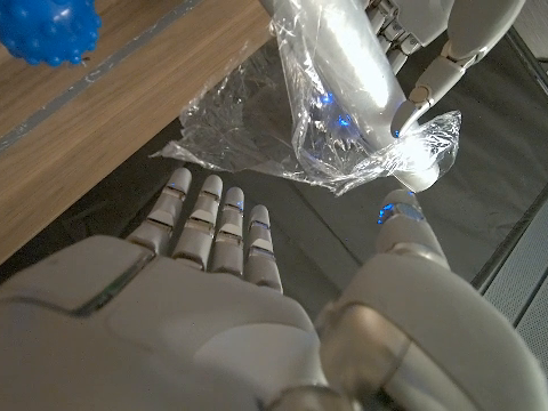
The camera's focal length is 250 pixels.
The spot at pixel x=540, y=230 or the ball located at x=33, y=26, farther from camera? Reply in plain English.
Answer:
Ranking the spot at pixel x=540, y=230 and the ball located at x=33, y=26 by depth, the farther comes out as the spot at pixel x=540, y=230.
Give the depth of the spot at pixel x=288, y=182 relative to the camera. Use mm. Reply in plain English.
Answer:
In camera coordinates, the spot at pixel x=288, y=182 has a depth of 604mm.
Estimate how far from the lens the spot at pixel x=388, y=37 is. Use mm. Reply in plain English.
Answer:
Looking through the camera, the spot at pixel x=388, y=37 is about 257mm away.
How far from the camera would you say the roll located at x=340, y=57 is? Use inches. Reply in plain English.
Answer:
The roll located at x=340, y=57 has a depth from the camera of 6.6in.
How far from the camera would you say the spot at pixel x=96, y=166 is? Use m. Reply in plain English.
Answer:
From the viewpoint of this photo, the spot at pixel x=96, y=166 is 0.417m away.
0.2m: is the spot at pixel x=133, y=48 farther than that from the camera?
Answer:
Yes
